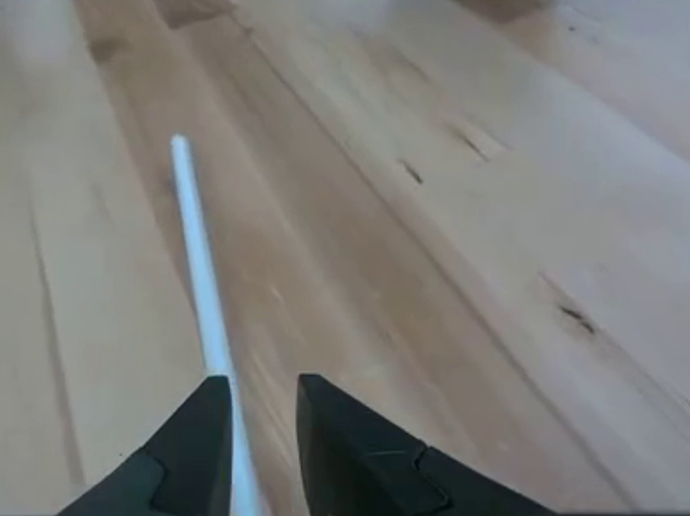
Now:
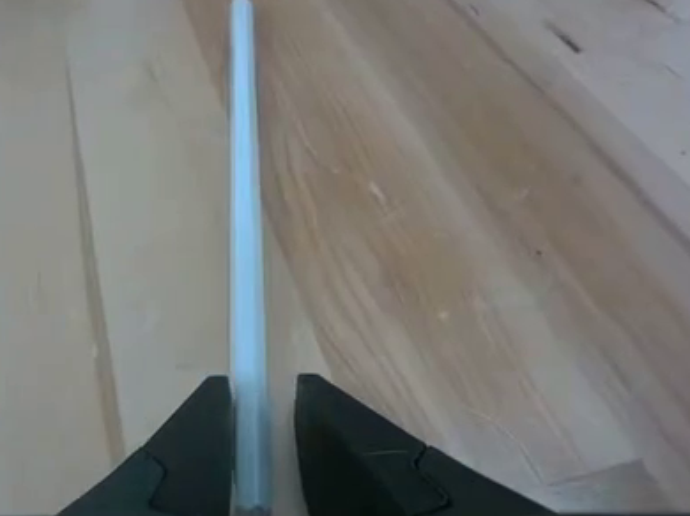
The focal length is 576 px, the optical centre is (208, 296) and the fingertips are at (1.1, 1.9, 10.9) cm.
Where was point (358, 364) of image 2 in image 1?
[264, 430]
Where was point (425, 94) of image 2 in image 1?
[312, 215]
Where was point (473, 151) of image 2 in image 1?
[345, 260]
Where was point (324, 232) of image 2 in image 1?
[235, 326]
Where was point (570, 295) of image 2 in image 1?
[407, 367]
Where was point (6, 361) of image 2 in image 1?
out of view
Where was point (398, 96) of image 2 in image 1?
[292, 217]
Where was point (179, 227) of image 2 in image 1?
[128, 326]
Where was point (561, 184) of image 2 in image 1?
[405, 284]
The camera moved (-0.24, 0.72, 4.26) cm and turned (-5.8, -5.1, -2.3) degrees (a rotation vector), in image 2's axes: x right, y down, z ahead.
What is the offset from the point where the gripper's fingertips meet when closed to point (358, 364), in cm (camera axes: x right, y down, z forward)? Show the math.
In image 1: (264, 430)
Lens distortion: small
With the camera's turn undone = (264, 430) rotated by (5.8, 5.1, 2.3) degrees = (311, 374)
Parallax in x = 311 - 358 = -47 px
Pixels from centre = 311 - 208 = 103 px
Depth = (focal length * move right - pixels from centre * move ahead) / parallax = (576 * (-0.24) - 103 * 4.26) / (-47) = (-138.24 - 438.78) / (-47) = -577.02 / (-47) = 12.3 cm
Right of the camera = (x - centre x) * depth / focal length = (358 - 208) * 12.3 / 576 = 3.2 cm
Down from the camera = (y - centre y) * depth / focal length = (364 - 296) * 12.3 / 576 = 1.5 cm
From the fingertips = (right, down, depth) - fingertips = (3.2, 1.5, 12.3) - (1.1, 1.9, 10.9) = (2.1, -0.4, 1.4) cm
Between the fingers? maybe
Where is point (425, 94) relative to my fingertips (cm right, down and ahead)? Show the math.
In image 1: (312, 215)
Lens distortion: small
With the camera's turn undone = (312, 215) rotated by (5.8, 5.1, 2.3) degrees = (373, 158)
Parallax in y = 158 - 94 = 64 px
Pixels from centre = 158 - 296 = -138 px
Depth = (focal length * move down - pixels from centre * move ahead) / parallax = (576 * 0.72 - (-138) * 4.26) / 64 = (414.72 - (-587.88)) / 64 = 1002.6 / 64 = 15.7 cm
Right of the camera = (x - centre x) * depth / focal length = (425 - 208) * 15.7 / 576 = 5.9 cm
Down from the camera = (y - centre y) * depth / focal length = (94 - 296) * 15.7 / 576 = -5.5 cm
From the fingertips = (right, down, depth) - fingertips = (5.9, -5.5, 15.7) - (1.1, 1.9, 10.9) = (4.8, -7.4, 4.8) cm
Between the fingers? no
